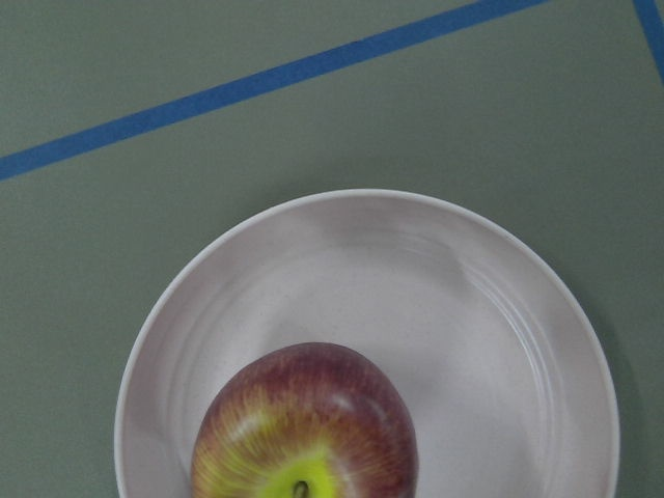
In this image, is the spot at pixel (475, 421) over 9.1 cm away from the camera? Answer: yes
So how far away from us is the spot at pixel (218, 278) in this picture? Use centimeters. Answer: About 20.0 cm.
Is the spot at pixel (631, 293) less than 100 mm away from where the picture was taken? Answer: no
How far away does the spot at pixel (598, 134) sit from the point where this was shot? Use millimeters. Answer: Looks like 220 mm.
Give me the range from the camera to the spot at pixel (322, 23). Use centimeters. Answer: 22.3 cm.
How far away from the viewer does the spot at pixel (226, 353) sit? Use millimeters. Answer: 210 mm from the camera.
